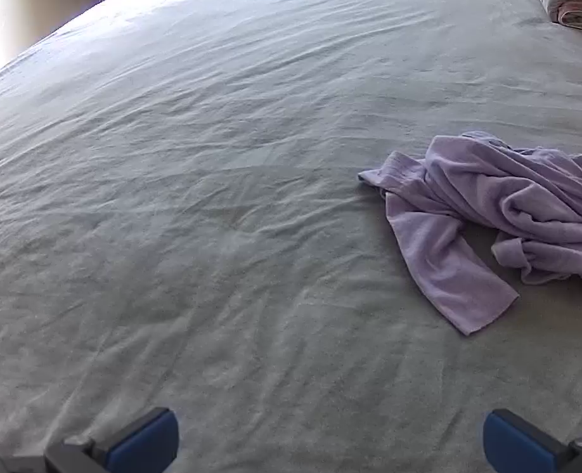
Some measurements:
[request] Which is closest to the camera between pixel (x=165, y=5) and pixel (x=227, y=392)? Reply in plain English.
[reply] Closer: pixel (x=227, y=392)
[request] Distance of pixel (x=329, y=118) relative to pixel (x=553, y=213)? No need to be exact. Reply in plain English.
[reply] My estimate is 0.29 m.
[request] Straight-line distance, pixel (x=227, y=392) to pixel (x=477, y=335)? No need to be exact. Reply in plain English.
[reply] About 0.15 m apart.
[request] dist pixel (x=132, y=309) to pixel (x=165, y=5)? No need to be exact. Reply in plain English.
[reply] I get 1.37 m.
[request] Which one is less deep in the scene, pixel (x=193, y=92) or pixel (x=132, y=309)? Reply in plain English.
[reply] Closer: pixel (x=132, y=309)
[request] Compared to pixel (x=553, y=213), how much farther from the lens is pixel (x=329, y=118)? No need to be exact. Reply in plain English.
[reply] 0.22 m farther.
